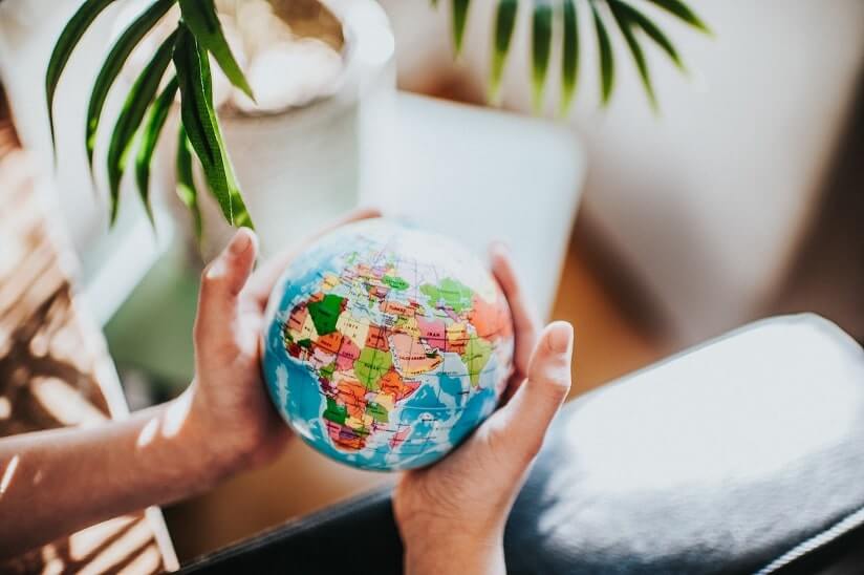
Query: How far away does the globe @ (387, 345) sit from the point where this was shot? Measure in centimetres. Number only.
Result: 39.9
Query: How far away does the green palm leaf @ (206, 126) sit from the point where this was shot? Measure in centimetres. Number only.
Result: 34.7
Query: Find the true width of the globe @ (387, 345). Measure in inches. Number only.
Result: 4.1
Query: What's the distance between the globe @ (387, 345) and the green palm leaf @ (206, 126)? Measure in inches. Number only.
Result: 4.5
